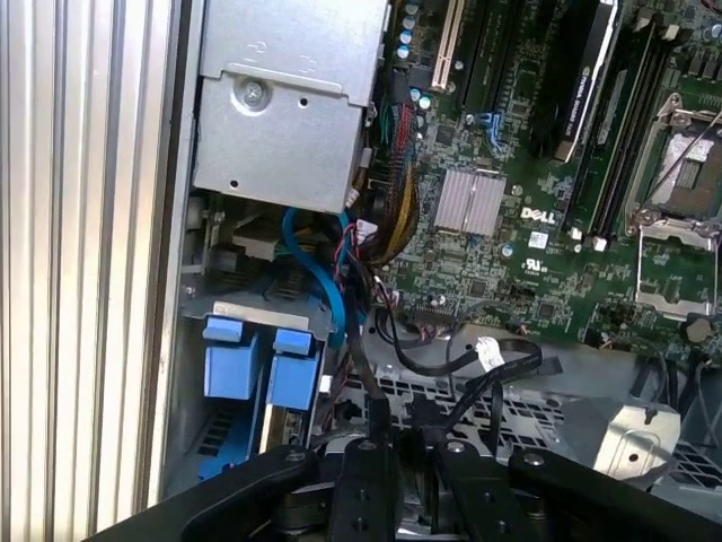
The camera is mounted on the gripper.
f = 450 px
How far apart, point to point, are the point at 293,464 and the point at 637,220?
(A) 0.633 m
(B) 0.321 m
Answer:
(B)
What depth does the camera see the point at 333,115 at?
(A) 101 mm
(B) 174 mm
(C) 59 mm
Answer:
(B)
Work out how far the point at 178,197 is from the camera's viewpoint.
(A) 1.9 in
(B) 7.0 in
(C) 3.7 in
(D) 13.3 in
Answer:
(B)
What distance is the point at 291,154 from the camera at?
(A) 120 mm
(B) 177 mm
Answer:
(B)
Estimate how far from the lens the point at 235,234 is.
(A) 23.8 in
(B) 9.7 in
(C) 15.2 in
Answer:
(B)
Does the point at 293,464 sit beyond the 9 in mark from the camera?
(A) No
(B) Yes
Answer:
(A)
